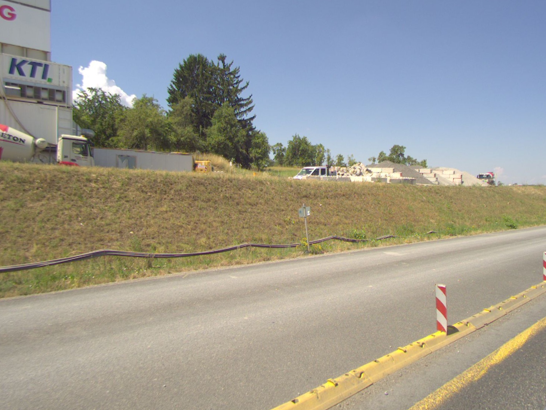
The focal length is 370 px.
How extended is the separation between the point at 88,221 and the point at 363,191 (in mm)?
14302

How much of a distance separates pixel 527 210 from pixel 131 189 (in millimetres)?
33957

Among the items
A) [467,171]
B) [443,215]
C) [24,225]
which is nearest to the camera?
[24,225]

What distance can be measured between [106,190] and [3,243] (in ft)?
11.3

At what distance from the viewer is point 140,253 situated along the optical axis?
10150 millimetres

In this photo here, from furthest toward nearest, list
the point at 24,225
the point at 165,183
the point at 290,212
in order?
the point at 290,212, the point at 165,183, the point at 24,225

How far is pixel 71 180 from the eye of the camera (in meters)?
11.6

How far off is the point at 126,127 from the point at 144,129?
2.22 metres

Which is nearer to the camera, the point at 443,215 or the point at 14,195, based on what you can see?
the point at 14,195

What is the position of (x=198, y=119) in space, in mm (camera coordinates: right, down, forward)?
(-14568, -16142, 72602)

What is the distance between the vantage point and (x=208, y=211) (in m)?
13.4

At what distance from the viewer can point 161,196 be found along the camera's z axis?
1292 cm

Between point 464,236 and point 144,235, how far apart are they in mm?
12666

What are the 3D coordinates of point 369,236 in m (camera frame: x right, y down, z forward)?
(4.16, 1.29, 15.92)

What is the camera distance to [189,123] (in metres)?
63.5

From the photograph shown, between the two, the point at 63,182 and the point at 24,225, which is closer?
the point at 24,225

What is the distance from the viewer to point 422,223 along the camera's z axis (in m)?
19.6

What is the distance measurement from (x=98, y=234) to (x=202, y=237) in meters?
3.04

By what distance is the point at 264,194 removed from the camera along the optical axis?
631 inches

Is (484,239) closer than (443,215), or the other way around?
(484,239)

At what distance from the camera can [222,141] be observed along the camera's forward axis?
213 ft

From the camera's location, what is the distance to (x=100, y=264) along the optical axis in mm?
7864

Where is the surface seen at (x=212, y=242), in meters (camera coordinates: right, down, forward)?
(-1.93, 1.14, 11.90)
